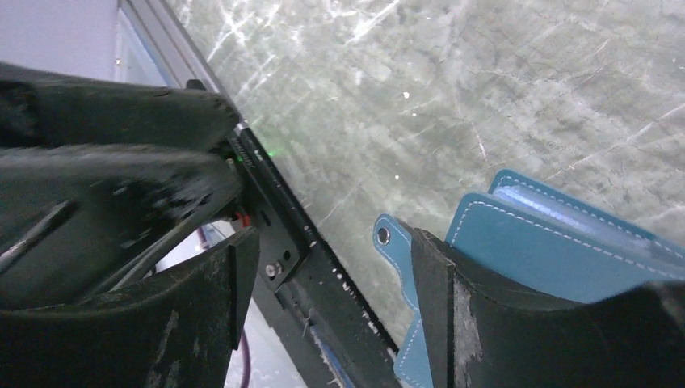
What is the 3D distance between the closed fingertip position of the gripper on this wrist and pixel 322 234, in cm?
10.4

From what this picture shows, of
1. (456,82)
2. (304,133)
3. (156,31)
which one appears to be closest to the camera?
(456,82)

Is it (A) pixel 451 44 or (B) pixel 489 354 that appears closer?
(B) pixel 489 354

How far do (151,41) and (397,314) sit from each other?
1.251 ft

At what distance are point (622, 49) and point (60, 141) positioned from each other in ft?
0.63

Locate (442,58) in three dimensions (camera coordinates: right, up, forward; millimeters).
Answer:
(44, 63, 164)

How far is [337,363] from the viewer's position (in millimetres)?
266

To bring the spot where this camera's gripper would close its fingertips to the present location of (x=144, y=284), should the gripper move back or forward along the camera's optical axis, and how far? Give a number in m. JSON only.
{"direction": "back", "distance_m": 0.062}

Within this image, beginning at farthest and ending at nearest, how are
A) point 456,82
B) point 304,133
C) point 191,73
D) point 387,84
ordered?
1. point 191,73
2. point 304,133
3. point 387,84
4. point 456,82

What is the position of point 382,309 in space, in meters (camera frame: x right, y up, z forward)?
(0.022, -0.076, 0.227)

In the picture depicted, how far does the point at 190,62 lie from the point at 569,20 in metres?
0.32

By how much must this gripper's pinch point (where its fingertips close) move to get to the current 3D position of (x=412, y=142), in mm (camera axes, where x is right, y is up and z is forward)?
(39, 45, 36)

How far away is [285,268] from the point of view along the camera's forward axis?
0.903 ft

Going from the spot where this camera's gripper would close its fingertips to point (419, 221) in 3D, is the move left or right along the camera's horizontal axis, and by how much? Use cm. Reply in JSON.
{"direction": "right", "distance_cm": 4.5}

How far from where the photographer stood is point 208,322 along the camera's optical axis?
9.4 cm

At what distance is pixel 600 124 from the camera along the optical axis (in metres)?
0.13

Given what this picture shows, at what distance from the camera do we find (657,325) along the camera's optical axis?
3.5cm

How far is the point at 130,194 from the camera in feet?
0.26

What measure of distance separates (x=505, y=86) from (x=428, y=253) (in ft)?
0.27

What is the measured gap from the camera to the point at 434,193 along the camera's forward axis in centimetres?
18.3

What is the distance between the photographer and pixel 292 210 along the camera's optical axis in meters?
0.27

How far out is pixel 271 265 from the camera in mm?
282

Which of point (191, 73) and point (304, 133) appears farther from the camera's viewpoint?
point (191, 73)

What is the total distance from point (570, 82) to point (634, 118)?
0.081 ft

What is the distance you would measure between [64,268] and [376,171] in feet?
0.50

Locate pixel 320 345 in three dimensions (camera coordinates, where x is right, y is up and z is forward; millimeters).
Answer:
(-22, -119, 272)

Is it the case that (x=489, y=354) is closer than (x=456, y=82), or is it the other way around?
(x=489, y=354)
